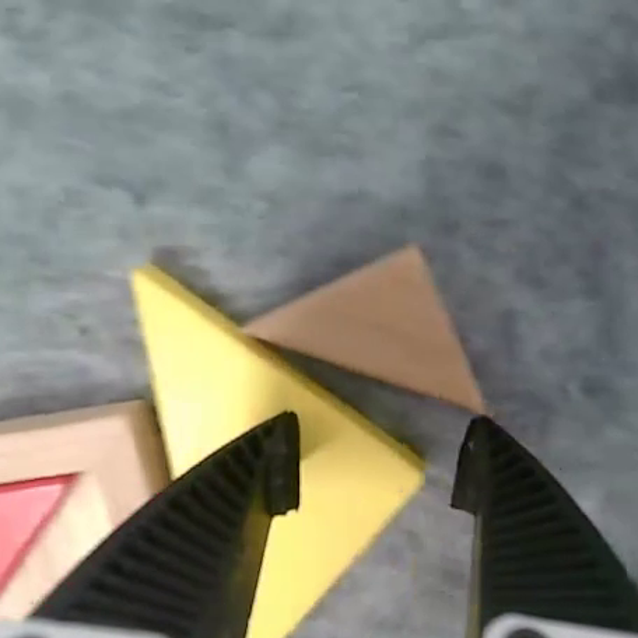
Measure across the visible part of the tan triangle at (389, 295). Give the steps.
Real size: about 2.6 cm
Edges: (362, 374), (407, 244)
Size in the image = sqrt((407 - 362)^2 + (374 - 244)^2) = 138 px
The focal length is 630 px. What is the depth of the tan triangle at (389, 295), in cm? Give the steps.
Depth = focal length * real size / size in the image = 630 * 2.6 / 138 = 11.9 cm
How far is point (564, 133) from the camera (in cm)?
11.3
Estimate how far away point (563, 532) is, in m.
0.094
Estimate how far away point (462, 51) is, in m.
0.111
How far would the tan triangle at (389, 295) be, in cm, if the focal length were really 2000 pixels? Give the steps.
Depth = focal length * real size / size in the image = 2000 * 2.6 / 138 = 37.7 cm
